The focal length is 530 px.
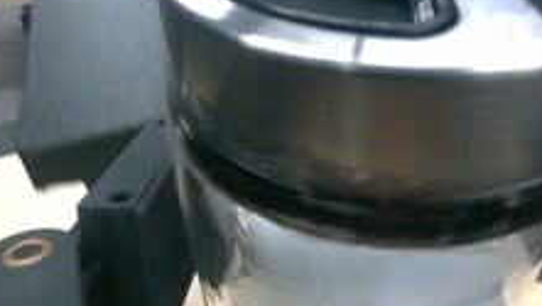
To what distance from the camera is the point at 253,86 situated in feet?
0.162

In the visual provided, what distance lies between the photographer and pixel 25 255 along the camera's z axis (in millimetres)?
71

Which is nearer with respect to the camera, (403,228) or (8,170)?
(403,228)

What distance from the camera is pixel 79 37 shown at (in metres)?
0.205

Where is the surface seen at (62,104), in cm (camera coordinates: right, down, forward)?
(-6.3, -1.5, 16.8)

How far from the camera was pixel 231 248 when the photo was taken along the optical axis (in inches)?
2.60

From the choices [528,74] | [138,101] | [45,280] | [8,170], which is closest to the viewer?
[528,74]

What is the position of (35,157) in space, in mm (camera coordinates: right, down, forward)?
(-63, 1, 152)

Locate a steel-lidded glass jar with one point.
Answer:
(396, 113)

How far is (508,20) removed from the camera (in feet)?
0.154

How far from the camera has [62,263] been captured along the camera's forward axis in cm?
6.7

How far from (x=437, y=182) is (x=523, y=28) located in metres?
0.016

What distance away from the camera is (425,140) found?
0.047 meters

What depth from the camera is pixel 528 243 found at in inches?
2.25

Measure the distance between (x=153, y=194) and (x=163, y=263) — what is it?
0.011 metres

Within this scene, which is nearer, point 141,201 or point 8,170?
point 141,201

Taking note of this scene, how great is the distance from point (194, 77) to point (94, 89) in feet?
0.423

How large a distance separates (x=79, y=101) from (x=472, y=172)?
5.62 inches
